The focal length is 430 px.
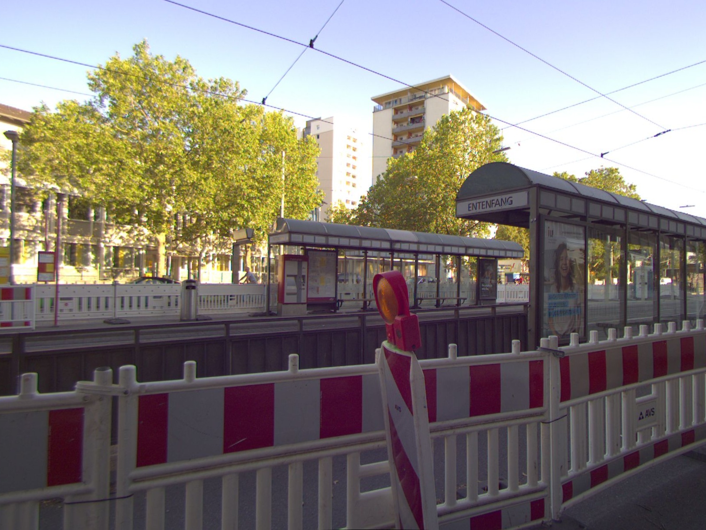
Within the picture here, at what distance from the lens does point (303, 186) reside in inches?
1612

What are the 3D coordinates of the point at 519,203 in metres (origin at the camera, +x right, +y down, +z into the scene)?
(2.51, -0.89, 6.41)

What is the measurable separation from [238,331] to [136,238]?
113ft

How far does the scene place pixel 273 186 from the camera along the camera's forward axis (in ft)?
108

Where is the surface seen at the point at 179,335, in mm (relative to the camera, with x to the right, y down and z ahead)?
(-4036, 1597, 10409)

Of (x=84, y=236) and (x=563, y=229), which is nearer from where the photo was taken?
(x=563, y=229)

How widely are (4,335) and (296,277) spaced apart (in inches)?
457

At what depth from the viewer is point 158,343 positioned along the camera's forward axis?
360 inches

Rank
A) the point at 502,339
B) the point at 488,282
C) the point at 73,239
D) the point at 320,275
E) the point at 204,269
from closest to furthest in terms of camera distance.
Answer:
the point at 502,339 < the point at 320,275 < the point at 488,282 < the point at 73,239 < the point at 204,269

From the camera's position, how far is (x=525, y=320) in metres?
6.06

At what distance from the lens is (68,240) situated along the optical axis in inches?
1454

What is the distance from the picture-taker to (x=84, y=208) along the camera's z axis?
40.1 metres

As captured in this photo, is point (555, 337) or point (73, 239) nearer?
point (555, 337)

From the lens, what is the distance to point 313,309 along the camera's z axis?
15.7 m

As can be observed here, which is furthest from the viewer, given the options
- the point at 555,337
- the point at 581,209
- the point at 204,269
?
the point at 204,269

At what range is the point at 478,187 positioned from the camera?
706cm

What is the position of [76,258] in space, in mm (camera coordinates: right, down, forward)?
(-22803, -510, 37415)

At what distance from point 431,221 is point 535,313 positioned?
38594mm

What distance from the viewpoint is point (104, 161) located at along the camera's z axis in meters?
28.2

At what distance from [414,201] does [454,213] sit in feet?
144

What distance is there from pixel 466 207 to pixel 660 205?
5388 millimetres

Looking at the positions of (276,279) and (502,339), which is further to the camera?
(276,279)

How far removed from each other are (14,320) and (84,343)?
1985 millimetres
